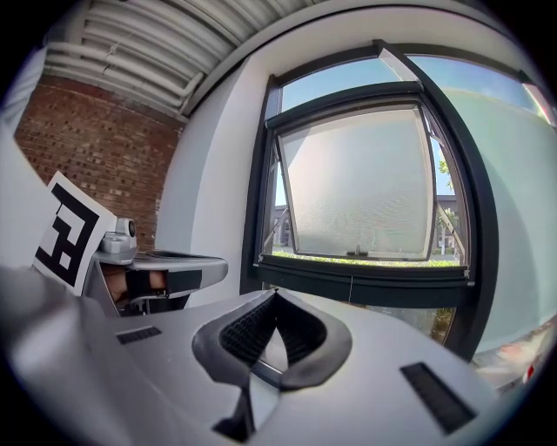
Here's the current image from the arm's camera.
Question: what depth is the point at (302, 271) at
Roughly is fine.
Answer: around 47 cm

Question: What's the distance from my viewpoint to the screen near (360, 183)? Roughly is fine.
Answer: around 59 cm

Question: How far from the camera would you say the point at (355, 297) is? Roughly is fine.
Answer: around 35 cm

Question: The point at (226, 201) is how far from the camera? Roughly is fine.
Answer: around 52 cm

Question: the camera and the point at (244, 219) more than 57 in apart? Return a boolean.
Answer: false

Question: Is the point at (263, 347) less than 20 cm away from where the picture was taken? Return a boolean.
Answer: true

